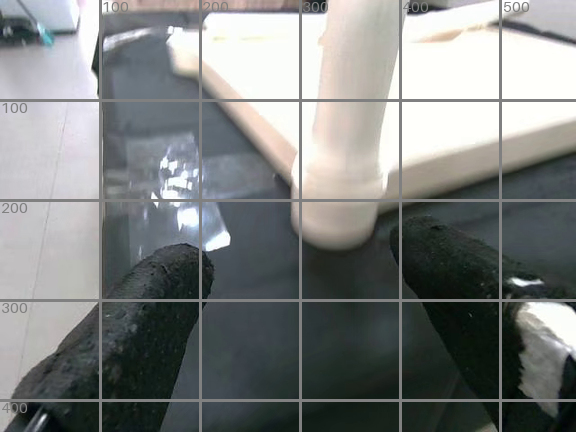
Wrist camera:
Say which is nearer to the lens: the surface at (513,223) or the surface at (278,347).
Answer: surface at (278,347)
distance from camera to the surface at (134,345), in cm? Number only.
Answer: 6.1
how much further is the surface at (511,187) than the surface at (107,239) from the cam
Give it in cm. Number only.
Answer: 8.3
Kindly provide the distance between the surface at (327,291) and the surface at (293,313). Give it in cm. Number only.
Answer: 2.5
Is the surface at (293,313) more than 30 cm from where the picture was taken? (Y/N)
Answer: N
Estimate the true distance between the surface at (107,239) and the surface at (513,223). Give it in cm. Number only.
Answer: 27.6
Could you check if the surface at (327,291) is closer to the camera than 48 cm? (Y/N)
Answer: Y
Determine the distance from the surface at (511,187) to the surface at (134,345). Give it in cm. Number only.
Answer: 31.8
